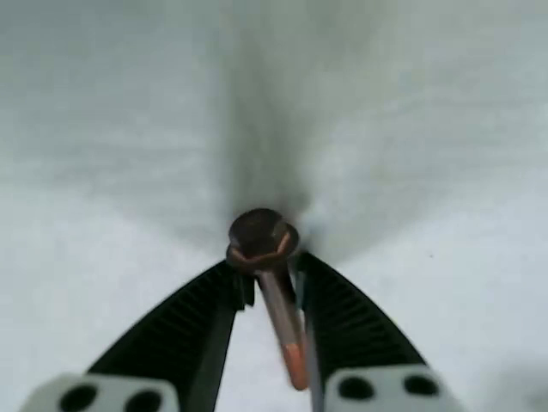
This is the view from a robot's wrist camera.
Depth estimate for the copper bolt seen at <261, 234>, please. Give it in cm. Its depth is about 12.3cm.
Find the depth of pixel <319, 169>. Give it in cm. The depth is 12.9cm.
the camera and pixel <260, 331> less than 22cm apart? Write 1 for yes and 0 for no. 1
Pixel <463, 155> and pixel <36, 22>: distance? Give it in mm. About 134mm, straight-line.
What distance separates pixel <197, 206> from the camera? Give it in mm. Estimated at 134mm.
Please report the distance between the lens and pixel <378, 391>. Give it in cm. Its depth is about 7.4cm.
